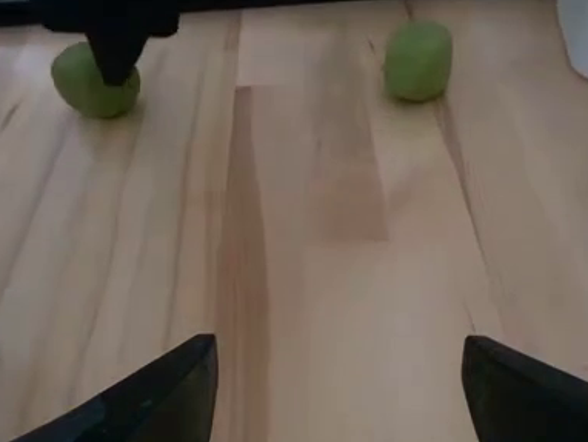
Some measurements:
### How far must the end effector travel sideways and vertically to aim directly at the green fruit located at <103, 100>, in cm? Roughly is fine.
left by 14 cm / up by 5 cm

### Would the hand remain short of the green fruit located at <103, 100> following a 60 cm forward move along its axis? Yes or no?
no

